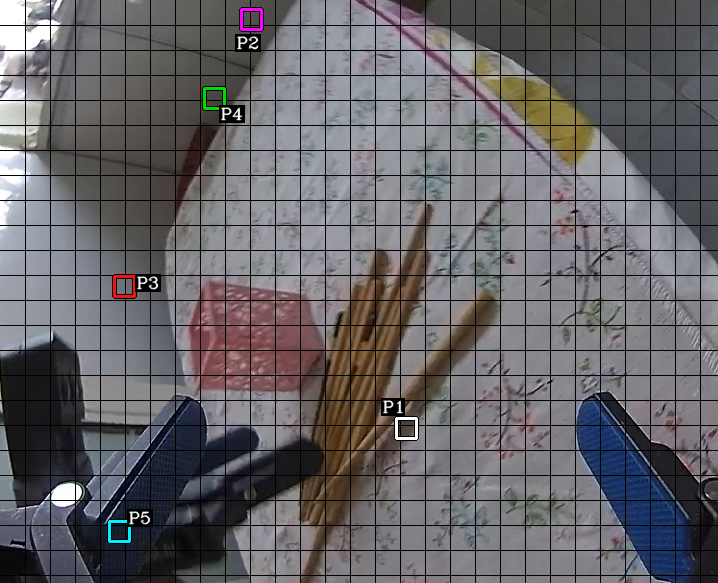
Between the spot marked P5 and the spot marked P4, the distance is one hundred twenty-nine centimetres.
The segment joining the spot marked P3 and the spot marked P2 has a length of seventy-six centimetres.
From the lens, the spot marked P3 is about ninety-one centimetres away.
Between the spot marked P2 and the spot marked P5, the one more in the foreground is the spot marked P5.
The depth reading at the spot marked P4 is one hundred fifteen centimetres.
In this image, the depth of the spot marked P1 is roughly twenty-eight centimetres.
